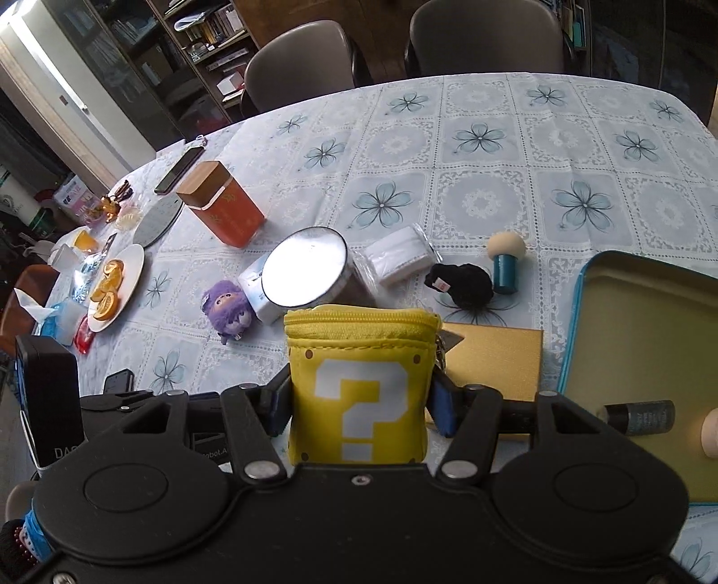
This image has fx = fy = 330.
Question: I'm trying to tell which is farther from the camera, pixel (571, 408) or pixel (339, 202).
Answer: pixel (339, 202)

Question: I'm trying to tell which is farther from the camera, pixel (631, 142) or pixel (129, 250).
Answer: pixel (129, 250)

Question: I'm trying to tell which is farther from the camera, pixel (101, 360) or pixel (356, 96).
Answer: pixel (356, 96)

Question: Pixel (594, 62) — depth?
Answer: 42.2 inches

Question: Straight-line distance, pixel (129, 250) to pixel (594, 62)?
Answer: 80.1 inches

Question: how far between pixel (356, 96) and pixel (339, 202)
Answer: 12.9 inches

